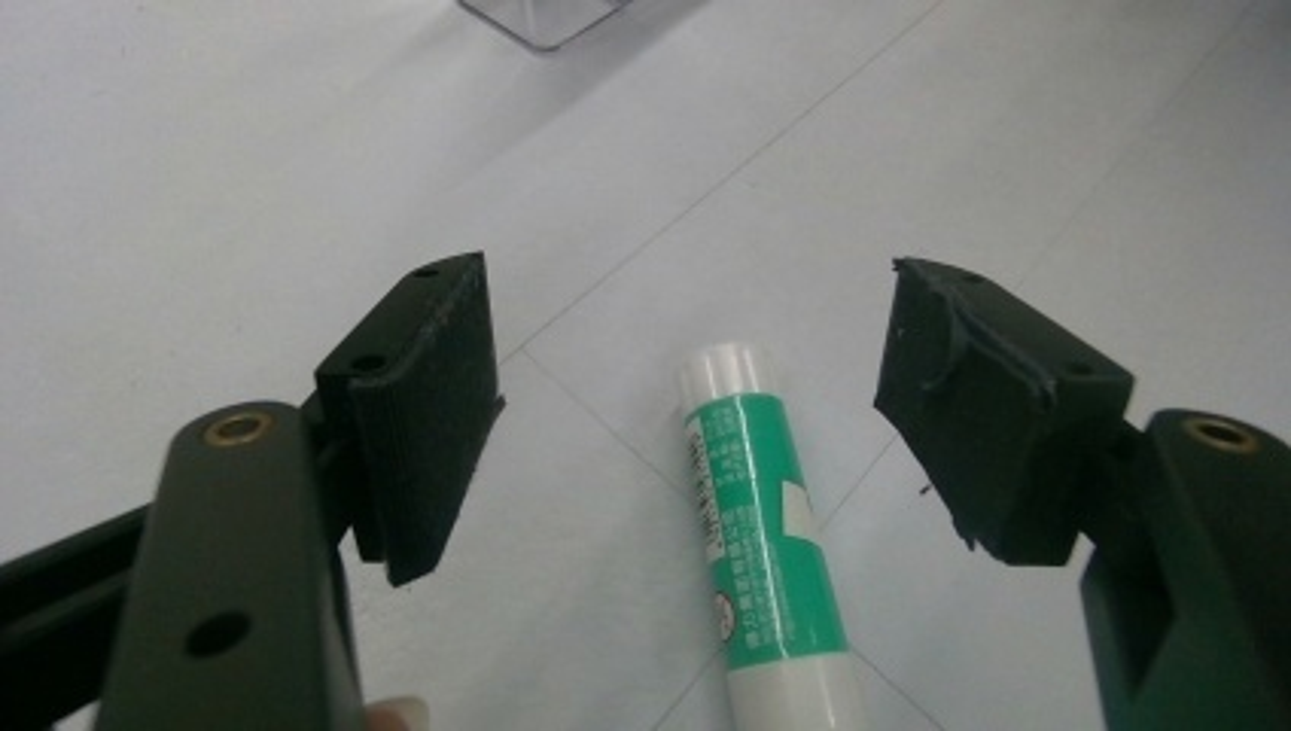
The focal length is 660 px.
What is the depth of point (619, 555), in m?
0.16
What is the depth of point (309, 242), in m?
0.21
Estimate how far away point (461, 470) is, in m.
0.10
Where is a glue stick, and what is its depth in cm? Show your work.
Pixel: (756, 540)
Endpoints: (707, 550), (815, 533)
Apparent size = √((815 - 707)² + (550 - 533)²) = 109 px
Actual size ≈ 2.3 cm
Distance from the camera = focal length × actual size / apparent size = 660 × 2.3 / 109 = 13.9 cm
